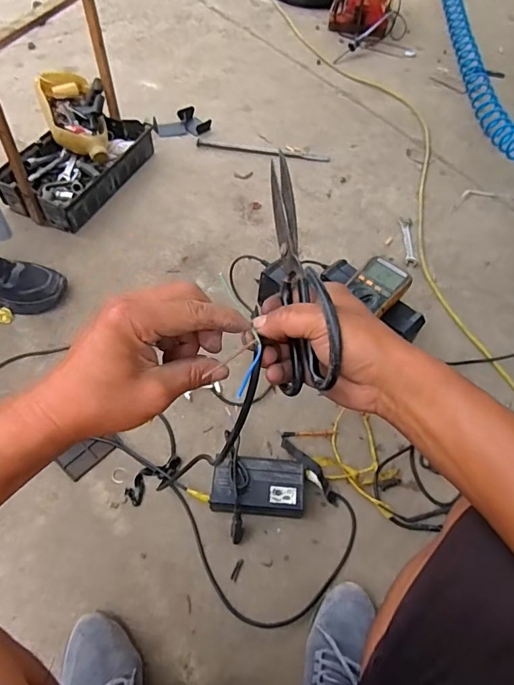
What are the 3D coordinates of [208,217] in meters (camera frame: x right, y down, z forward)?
(-0.110, -0.283, 1.032)

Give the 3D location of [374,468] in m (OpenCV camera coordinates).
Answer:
(0.189, 0.205, 0.739)

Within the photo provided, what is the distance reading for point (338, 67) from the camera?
1305 millimetres

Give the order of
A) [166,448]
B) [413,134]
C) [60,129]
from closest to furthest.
1. [166,448]
2. [60,129]
3. [413,134]

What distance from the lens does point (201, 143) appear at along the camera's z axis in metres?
1.145

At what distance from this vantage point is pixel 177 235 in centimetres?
99.2

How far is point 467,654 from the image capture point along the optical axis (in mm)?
303

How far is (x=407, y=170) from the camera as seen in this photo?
3.612 feet

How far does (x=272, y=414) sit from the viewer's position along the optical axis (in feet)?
2.619

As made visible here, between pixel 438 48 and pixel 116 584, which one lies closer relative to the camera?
pixel 116 584

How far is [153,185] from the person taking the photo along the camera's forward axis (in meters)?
1.061

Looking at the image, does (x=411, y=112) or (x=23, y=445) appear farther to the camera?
(x=411, y=112)

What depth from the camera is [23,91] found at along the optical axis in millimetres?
1215

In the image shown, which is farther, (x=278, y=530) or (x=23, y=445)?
(x=278, y=530)

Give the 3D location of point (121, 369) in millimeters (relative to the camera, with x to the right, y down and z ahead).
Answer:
(-81, 16, 275)

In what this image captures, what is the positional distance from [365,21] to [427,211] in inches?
28.76

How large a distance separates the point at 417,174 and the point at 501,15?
0.780 metres

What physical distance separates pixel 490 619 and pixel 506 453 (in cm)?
11.5

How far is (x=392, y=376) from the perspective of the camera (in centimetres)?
31.4

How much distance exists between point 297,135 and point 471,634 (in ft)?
3.690

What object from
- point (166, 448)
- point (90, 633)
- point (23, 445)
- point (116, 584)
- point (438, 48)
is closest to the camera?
point (23, 445)

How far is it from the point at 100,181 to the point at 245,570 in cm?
80.9

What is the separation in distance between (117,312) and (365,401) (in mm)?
184
